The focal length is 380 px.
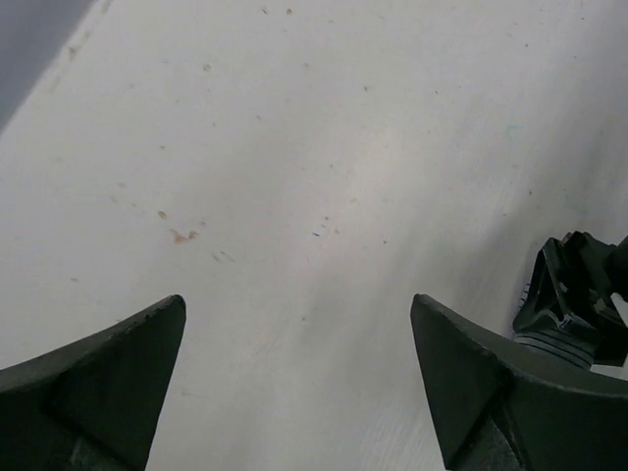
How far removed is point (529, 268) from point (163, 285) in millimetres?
338

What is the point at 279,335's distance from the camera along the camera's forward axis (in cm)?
34.3

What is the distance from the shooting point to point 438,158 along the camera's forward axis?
0.369 meters

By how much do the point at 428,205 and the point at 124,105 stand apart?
1.080 feet

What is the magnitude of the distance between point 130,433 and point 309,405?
24.8cm

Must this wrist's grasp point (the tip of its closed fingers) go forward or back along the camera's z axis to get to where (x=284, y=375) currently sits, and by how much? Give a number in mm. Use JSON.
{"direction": "forward", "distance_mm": 187}

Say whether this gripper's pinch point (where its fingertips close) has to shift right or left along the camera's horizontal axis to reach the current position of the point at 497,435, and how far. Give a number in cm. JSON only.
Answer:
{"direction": "right", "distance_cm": 4.6}

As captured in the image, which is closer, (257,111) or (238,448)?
(238,448)

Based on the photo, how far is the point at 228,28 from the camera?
411 mm

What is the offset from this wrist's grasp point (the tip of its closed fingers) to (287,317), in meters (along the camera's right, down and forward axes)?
(-0.022, 0.047, 0.197)

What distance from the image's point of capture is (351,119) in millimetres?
382

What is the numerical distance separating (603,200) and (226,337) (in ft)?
1.221

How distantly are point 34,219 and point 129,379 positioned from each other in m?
0.368

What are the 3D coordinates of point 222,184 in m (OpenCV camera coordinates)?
(-0.096, -0.053, 0.375)

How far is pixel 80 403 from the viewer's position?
80 mm

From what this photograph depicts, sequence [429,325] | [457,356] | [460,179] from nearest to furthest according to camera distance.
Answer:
[457,356]
[429,325]
[460,179]

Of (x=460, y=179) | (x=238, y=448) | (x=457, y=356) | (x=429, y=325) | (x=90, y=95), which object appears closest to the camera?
(x=457, y=356)

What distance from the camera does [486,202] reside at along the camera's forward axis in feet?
1.176

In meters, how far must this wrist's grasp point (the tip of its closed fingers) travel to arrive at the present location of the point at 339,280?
0.204

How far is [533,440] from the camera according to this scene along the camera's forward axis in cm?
6.8

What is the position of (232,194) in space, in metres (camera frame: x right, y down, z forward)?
(-0.086, -0.043, 0.372)

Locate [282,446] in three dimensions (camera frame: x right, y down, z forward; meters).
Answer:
(-0.033, 0.178, 0.324)

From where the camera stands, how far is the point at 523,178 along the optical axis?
362 mm

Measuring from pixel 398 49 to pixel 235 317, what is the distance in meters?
0.315

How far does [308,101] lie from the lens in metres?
0.388

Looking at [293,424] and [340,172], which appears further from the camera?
[340,172]

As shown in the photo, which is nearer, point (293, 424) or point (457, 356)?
point (457, 356)
